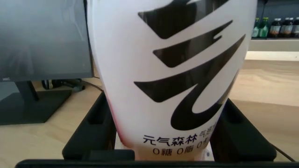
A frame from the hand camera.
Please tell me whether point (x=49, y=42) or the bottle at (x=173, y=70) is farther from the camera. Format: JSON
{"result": "point (x=49, y=42)"}

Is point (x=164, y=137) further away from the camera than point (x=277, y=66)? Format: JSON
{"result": false}

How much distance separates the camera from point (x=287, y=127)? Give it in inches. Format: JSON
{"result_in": 13.9}

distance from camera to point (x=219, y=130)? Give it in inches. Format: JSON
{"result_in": 3.3}

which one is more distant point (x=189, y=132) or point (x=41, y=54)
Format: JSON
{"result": "point (x=41, y=54)"}

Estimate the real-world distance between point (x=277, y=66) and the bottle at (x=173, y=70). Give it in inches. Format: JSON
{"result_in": 18.6}

